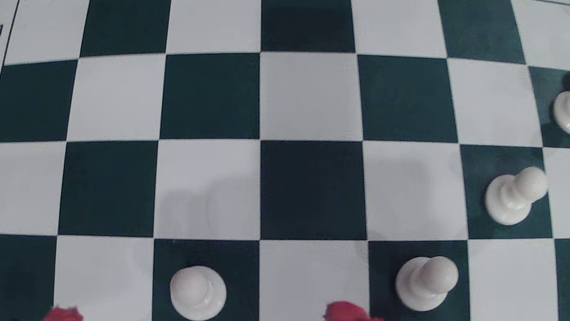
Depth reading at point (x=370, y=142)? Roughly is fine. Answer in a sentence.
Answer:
It's roughly 9 in from the lens.
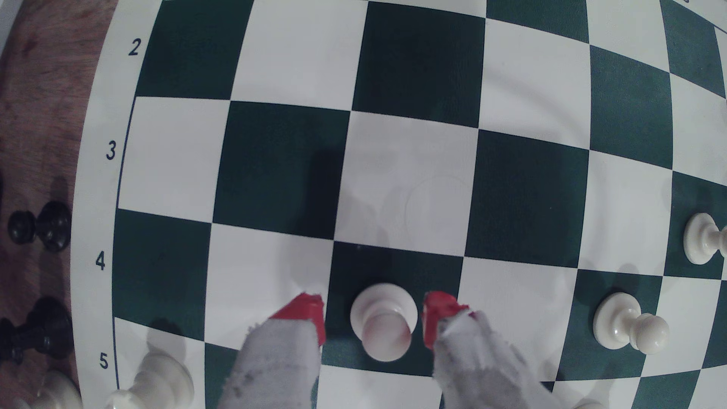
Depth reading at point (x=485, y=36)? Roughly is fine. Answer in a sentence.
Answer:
It's roughly 5 in from the lens.
